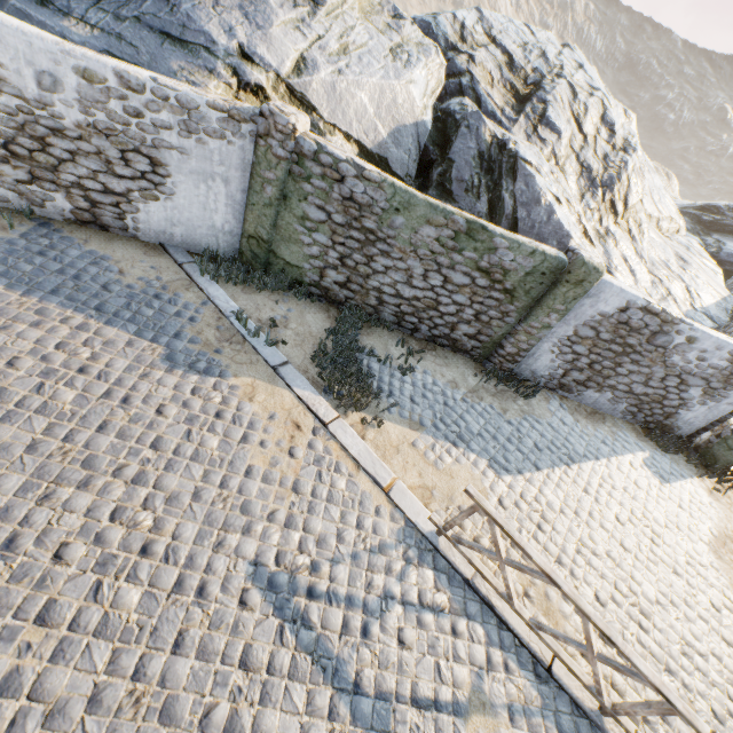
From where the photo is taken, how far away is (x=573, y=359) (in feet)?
28.8

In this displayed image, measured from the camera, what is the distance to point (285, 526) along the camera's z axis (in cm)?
493

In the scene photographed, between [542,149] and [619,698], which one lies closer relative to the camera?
[619,698]

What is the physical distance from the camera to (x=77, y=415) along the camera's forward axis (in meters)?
4.89

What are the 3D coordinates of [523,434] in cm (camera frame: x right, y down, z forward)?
(344, 149, 800)

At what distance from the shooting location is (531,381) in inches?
371

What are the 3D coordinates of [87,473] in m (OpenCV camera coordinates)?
(-3.42, 1.31, 4.49)

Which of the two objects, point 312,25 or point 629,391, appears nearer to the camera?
point 312,25

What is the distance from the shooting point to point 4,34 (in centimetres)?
521

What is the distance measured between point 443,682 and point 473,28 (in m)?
18.2

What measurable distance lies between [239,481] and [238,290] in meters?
4.23

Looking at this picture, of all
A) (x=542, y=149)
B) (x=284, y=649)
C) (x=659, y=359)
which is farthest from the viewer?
(x=542, y=149)

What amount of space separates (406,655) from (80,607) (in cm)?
361

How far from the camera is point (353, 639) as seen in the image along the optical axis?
4.37 m

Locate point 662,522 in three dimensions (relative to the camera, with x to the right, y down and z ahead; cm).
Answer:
(628, 331, 777)

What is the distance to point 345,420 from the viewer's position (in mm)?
6473

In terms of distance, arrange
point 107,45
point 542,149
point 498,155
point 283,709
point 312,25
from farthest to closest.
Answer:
point 542,149
point 498,155
point 312,25
point 107,45
point 283,709

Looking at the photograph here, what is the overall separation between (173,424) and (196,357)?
1.34 m

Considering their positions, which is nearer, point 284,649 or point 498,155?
point 284,649

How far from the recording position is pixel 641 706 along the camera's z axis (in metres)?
4.38

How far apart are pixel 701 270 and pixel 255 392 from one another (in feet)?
59.5

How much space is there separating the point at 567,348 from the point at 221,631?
8.47 meters

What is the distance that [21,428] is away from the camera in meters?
4.55
